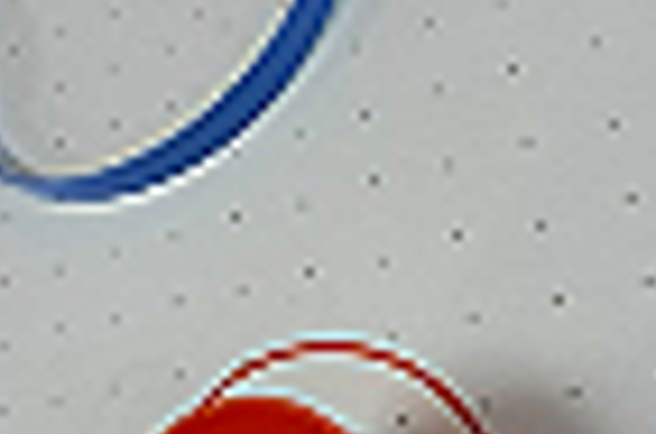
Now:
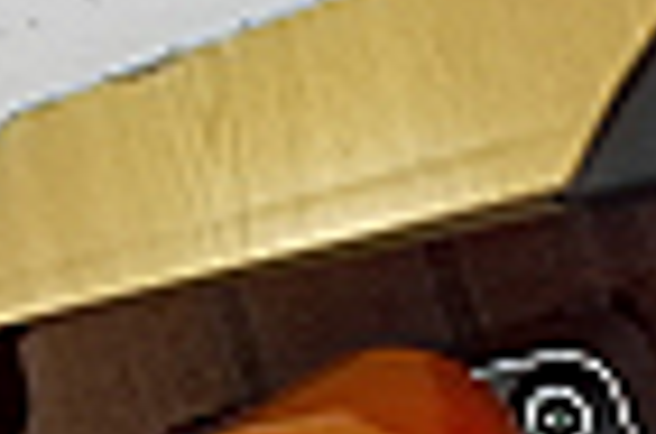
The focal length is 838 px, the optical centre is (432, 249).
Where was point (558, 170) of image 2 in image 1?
out of view
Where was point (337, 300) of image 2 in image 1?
out of view
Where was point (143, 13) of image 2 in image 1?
out of view
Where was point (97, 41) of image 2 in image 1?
out of view
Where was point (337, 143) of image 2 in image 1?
out of view
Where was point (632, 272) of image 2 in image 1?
out of view
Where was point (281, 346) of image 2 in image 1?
out of view
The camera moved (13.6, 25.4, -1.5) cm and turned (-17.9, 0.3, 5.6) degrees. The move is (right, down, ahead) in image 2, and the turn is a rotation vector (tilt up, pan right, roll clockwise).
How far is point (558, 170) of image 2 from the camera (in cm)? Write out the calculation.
Match in image 1: out of view, so can't triangulate
Depth by eye ≈ 20.2 cm
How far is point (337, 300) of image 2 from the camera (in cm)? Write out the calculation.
Match in image 1: out of view, so can't triangulate
Depth by eye ≈ 109.1 cm
